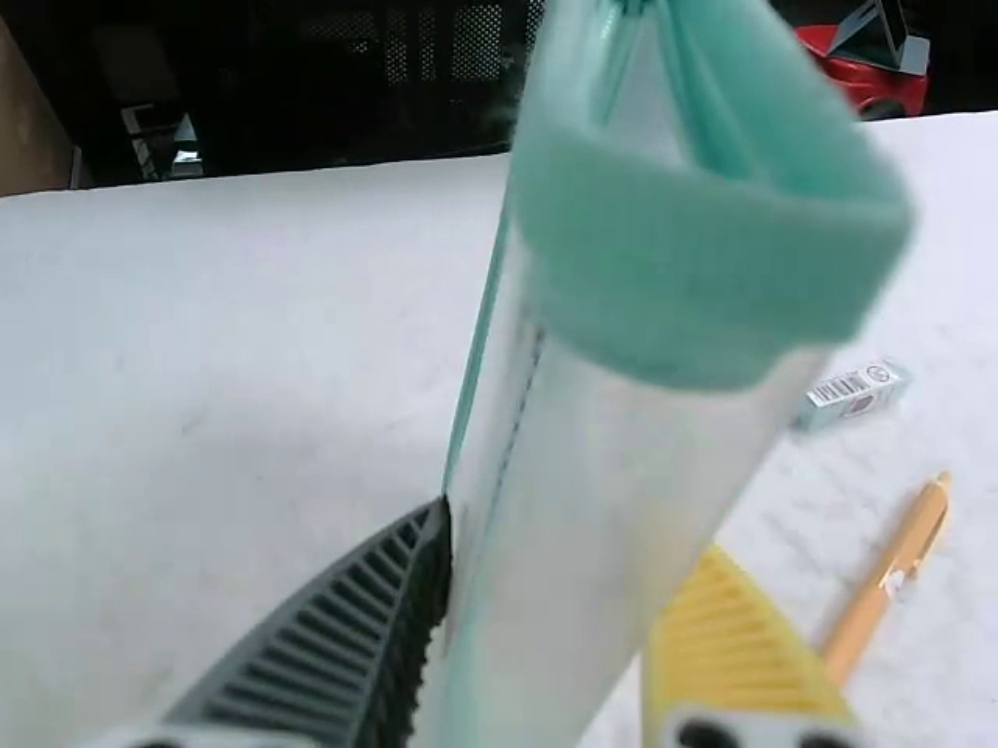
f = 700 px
Query: How wide must the gripper open to fit around the small pale blue rectangular eraser near (856, 391), in cm?
Result: 2.1 cm.
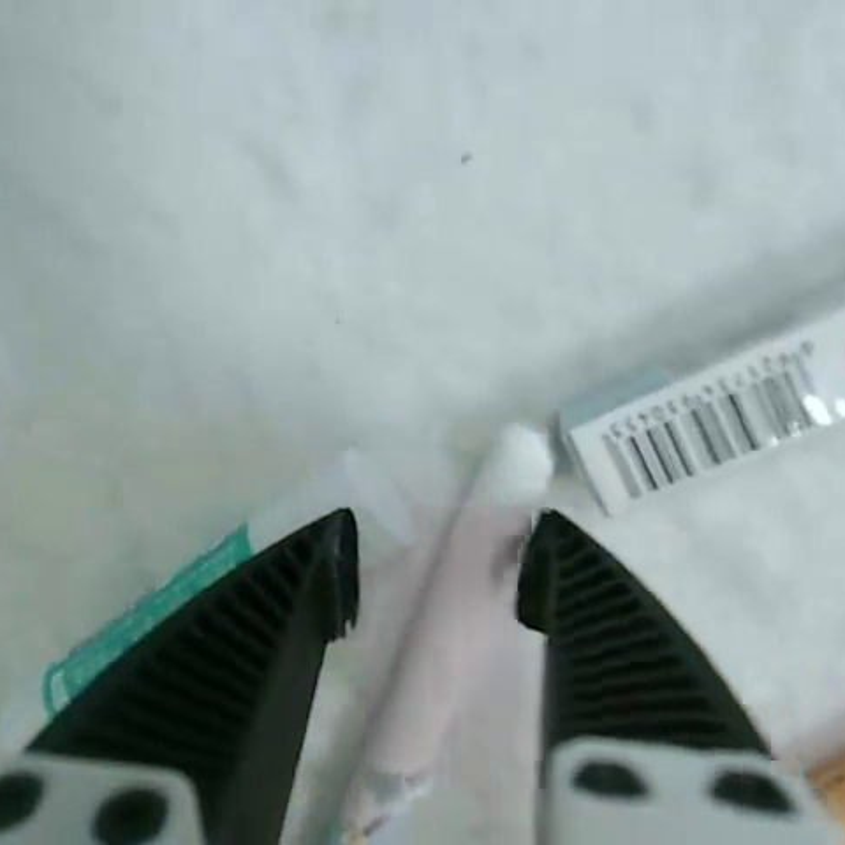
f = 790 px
Query: How wide must the gripper open to fit around the barcode label near (747, 414), in cm?
Result: 1.3 cm.
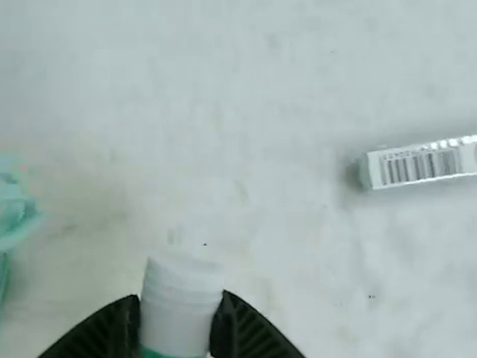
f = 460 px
Query: How wide must the gripper open to fit around the barcode near (435, 162), in cm?
Result: 1.1 cm.
